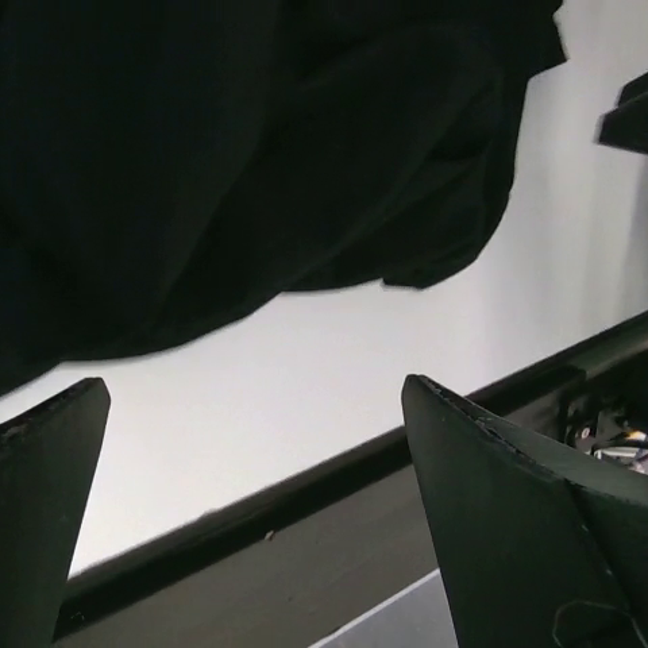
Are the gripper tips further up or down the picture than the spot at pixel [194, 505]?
Up.
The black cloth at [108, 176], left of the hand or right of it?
Left.
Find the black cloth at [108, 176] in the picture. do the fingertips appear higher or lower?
Lower.
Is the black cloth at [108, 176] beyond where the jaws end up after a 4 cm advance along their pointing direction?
Yep.
